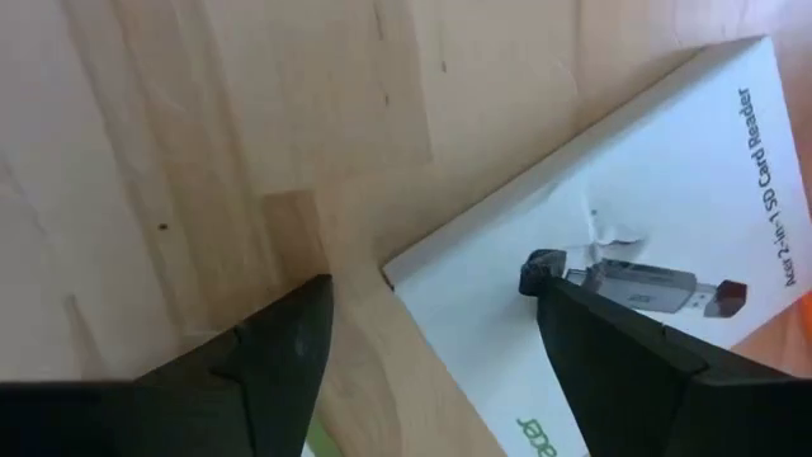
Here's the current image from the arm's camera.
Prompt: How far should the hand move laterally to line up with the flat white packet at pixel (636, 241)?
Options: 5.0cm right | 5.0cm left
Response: 5.0cm right

